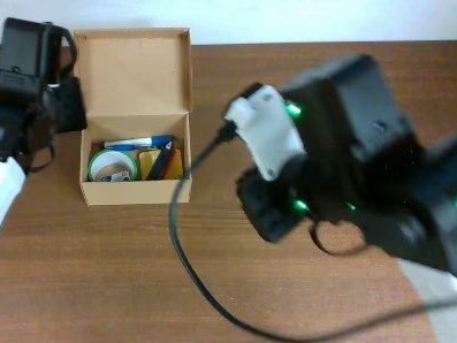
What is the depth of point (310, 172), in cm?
42.9
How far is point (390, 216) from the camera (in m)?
0.319
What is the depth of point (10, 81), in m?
0.516
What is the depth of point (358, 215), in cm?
36.0
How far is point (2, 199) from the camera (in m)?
0.471
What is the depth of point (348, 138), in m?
0.364
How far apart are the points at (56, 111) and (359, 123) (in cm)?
35.1
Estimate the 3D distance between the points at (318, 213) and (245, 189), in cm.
6.5
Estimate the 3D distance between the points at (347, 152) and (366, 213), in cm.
5.5
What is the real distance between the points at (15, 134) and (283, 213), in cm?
25.1
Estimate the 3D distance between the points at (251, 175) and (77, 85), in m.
0.266
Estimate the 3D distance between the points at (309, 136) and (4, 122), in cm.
26.2
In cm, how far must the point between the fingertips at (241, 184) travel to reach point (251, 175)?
8.6
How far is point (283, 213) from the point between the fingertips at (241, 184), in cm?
10.2
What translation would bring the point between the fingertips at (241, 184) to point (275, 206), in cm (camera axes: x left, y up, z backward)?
-1.7, -2.4, 9.8
